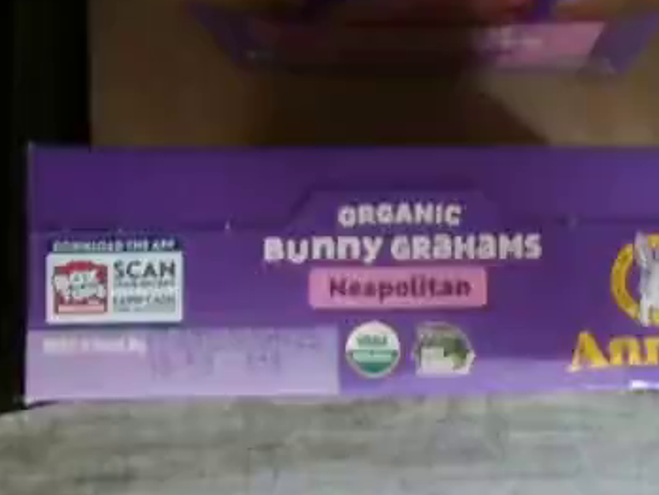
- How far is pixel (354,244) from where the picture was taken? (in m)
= 0.204
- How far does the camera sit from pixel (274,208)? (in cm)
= 20.6
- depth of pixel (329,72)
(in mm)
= 397
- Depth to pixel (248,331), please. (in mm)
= 205
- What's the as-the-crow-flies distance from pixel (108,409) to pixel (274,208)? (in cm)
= 30.5
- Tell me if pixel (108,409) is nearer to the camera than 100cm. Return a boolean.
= True
